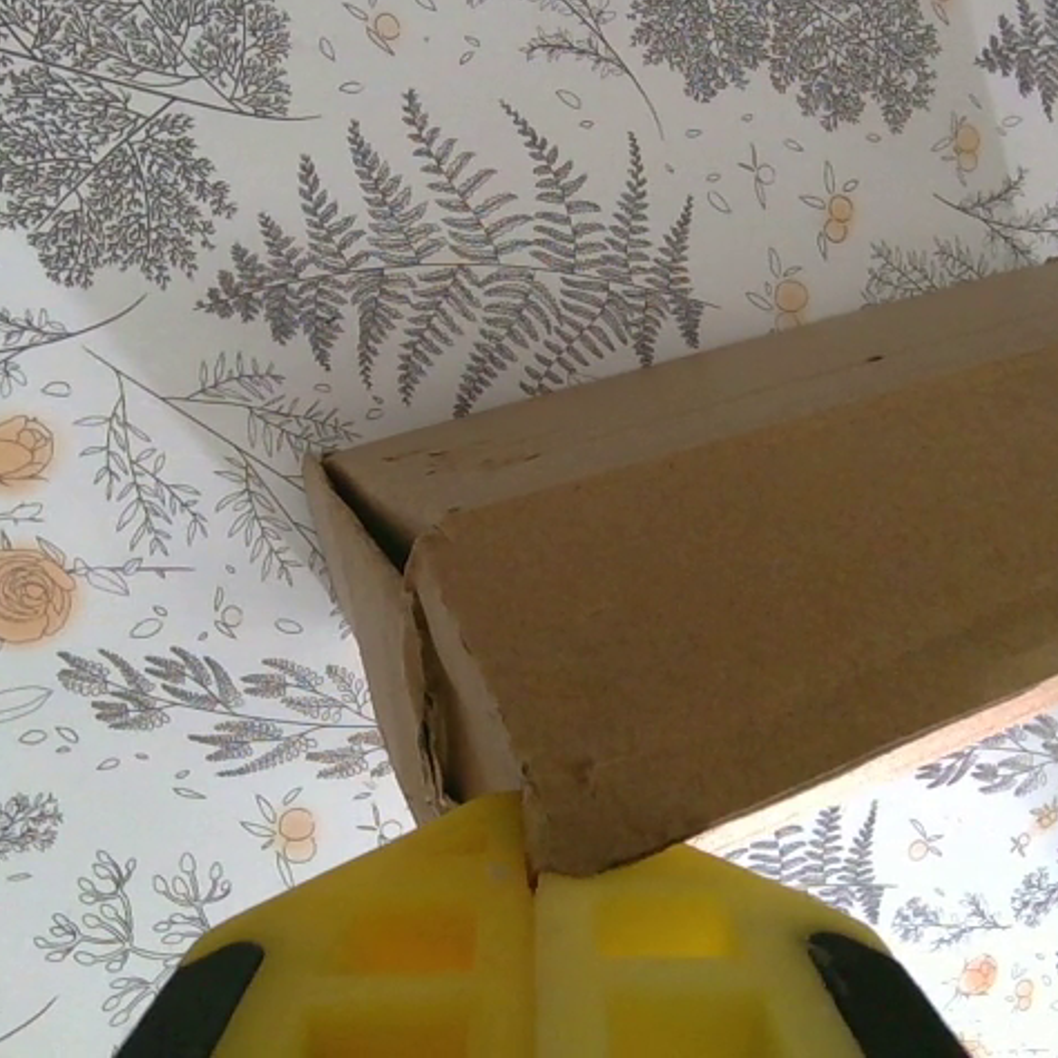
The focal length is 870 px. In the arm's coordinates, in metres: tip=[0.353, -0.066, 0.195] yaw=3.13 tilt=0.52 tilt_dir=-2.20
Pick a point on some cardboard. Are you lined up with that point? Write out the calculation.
Cardboard: at (668, 599)
Going straight down, the gripper lands at: (348, 619)
Gap right in the image ≈ 0.023 m
Gap up in the image ≈ 0.023 m
Image right, in the arm's axes = (cos(yaw), sin(yaw)) = (cos(3.13), sin(3.13)) = (-1.000, 0.012)
Image up, in the arm's axes = (-sin(yaw), cos(yaw)) = (-0.012, -1.000)
Move = gap right × image right + gap up × image up = 0.023 × (-1.000, 0.012) + 0.023 × (-0.012, -1.000) = (-0.023, -0.023) m
Target = tip + move = (0.353, -0.066) + (-0.023, -0.023) = (0.330, -0.089) m
Length of the move = √((-0.023)² + (-0.023)²) = 0.033 m
Lined up (within 0.02 m)? 0.033 ≥ 0.02, so no
